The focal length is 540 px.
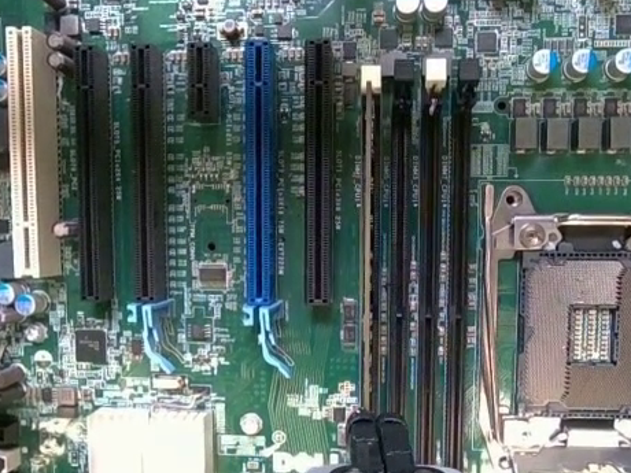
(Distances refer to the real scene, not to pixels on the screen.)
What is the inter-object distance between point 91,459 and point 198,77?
14.1cm

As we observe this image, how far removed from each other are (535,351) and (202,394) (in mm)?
121

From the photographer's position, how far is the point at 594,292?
183mm

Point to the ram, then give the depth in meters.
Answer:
[369, 236], 0.189 meters

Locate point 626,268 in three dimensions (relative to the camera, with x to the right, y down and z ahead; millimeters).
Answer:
(107, 11, 182)

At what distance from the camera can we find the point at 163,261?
0.652ft

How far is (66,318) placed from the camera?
20.4cm

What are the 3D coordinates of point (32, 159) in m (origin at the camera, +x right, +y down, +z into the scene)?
(-0.097, -0.026, 0.189)

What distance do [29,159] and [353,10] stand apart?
0.405 ft

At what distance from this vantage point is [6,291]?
19.7 cm

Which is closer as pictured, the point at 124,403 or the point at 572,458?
the point at 572,458

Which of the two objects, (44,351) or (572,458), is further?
(44,351)

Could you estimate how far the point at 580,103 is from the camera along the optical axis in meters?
0.185

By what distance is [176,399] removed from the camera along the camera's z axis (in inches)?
7.88

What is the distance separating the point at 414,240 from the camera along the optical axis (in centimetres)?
18.9

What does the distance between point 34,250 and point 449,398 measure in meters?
0.155

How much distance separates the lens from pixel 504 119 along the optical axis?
188mm
